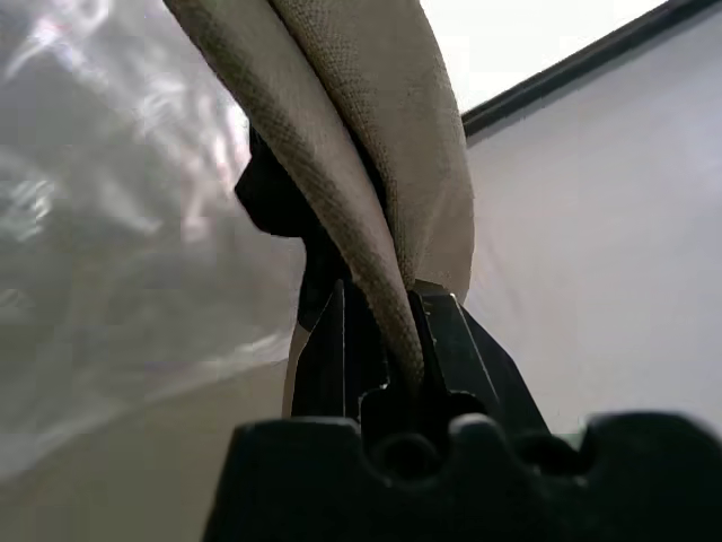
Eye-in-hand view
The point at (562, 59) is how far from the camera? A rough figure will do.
0.62 metres.
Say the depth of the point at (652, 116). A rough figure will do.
0.58 metres.
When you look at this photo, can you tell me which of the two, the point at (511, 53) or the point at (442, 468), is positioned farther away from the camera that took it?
The point at (511, 53).
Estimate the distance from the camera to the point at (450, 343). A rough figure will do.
0.07 metres.
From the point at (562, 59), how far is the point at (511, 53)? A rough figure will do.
0.07 metres.
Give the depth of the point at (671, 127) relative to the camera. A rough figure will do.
0.56 metres.
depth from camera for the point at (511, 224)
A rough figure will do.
0.63 metres.
